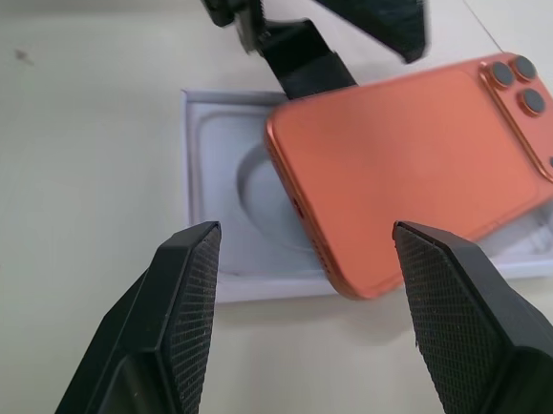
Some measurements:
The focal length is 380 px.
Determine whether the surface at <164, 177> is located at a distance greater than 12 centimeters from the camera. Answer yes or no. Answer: Yes
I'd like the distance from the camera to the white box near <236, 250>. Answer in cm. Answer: 15.1
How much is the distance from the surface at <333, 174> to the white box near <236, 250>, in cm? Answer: 4.9
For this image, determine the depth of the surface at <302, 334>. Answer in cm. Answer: 13.8
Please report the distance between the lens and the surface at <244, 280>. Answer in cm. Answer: 14.4
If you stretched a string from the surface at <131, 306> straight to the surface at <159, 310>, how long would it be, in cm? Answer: 0.5
